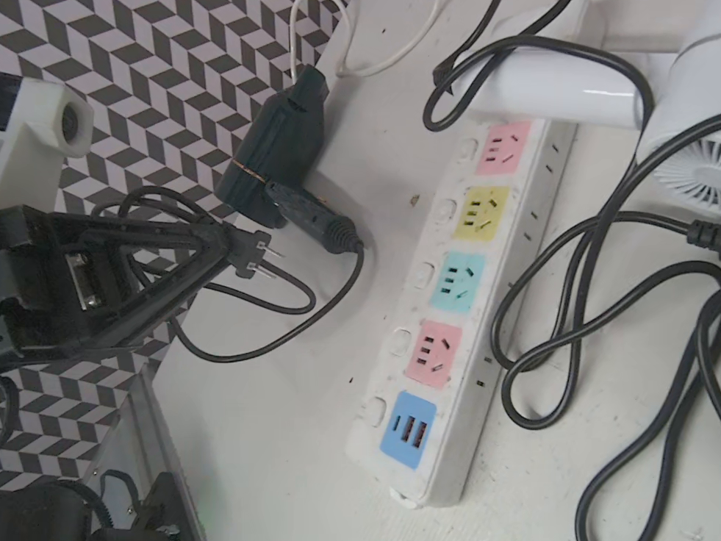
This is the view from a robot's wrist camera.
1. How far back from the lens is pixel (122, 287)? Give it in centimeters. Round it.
Somewhere near 28 cm.
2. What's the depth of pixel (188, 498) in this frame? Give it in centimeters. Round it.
Depth: 46 cm.
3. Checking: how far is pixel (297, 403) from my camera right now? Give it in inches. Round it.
Roughly 15 in from the viewpoint.
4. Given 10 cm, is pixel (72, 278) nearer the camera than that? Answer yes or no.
No.
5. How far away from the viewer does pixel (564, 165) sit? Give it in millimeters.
Pixel (564, 165) sits about 280 mm away.
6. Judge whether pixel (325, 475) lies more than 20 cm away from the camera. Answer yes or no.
Yes.
